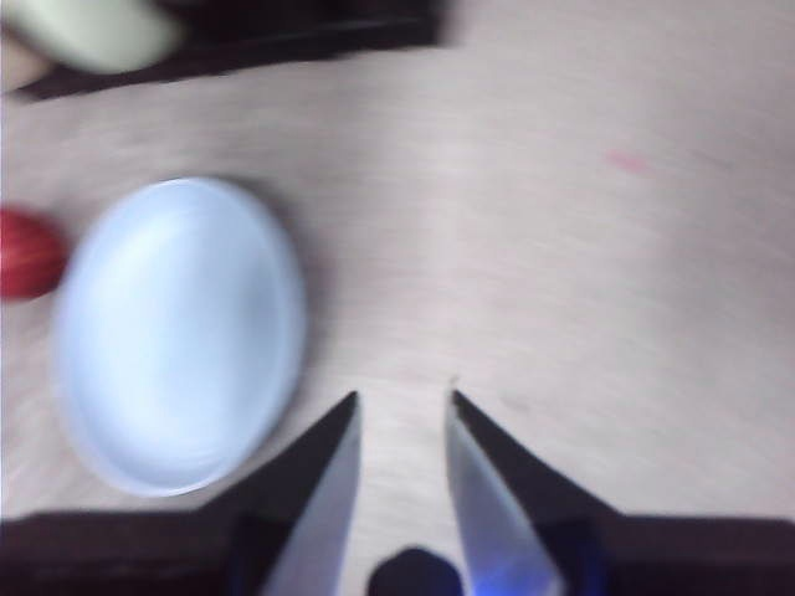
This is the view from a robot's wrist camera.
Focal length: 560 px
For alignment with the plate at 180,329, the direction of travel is left.
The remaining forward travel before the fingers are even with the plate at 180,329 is 23 centimeters.
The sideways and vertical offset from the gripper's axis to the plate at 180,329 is 15 centimeters to the left and 9 centimeters down.
